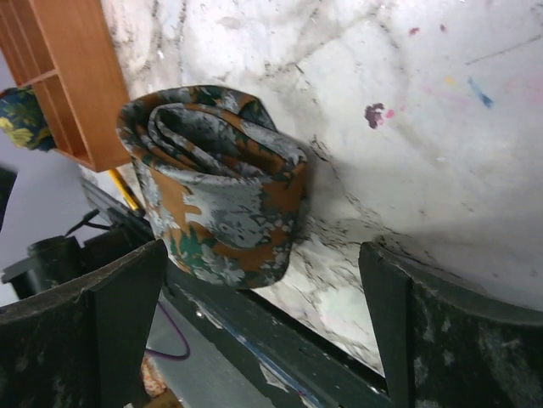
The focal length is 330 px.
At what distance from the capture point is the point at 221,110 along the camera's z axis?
17.7cm

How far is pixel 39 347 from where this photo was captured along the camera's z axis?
71 mm

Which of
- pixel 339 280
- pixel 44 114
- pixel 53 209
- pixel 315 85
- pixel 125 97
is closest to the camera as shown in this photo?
pixel 315 85

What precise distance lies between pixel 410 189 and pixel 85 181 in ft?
2.236

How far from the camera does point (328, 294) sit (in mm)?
188

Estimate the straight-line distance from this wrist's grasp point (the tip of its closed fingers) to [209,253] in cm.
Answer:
2.8

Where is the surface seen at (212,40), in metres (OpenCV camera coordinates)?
(-0.033, -0.090, 0.179)

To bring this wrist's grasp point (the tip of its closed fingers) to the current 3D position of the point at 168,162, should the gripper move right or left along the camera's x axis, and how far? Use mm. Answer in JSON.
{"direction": "left", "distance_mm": 42}

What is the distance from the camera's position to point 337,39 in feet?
0.403

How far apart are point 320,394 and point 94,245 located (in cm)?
35.6

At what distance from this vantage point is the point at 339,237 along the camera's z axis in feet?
0.536

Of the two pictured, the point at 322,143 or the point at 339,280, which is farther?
the point at 339,280

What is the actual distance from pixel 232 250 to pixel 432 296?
3.64 inches

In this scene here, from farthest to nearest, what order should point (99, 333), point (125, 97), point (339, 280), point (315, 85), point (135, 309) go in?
point (125, 97), point (339, 280), point (315, 85), point (135, 309), point (99, 333)

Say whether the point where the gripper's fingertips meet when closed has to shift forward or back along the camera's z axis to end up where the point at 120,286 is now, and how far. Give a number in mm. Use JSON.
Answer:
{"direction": "back", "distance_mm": 42}

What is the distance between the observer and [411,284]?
95 mm

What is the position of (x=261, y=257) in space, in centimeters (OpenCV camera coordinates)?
(-0.6, 2.4, 15.8)

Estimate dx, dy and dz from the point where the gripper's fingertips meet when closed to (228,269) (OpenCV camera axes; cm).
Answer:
(-1.6, 1.1, 1.2)

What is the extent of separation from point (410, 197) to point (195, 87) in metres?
0.130

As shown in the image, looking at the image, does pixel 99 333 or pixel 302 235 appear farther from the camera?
pixel 302 235

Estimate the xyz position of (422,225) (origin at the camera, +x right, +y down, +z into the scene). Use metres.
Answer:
(0.056, 0.007, 0.126)

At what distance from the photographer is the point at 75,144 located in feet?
1.169

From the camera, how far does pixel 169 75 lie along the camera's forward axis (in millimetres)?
231

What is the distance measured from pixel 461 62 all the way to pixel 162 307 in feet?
1.764

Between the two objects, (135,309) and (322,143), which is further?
(322,143)

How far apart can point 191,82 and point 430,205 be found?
164 millimetres

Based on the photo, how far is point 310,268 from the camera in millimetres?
192
